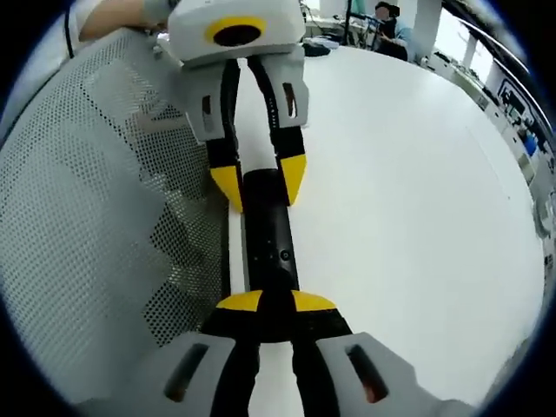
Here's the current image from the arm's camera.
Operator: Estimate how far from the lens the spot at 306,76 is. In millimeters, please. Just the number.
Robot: 302
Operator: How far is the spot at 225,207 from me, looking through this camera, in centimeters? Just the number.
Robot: 18.3
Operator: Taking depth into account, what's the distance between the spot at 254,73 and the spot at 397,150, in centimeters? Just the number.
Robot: 20.7
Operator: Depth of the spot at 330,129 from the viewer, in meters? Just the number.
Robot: 0.223
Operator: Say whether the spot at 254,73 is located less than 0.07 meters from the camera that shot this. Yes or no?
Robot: No.
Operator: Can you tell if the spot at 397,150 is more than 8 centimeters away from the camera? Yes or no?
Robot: Yes.
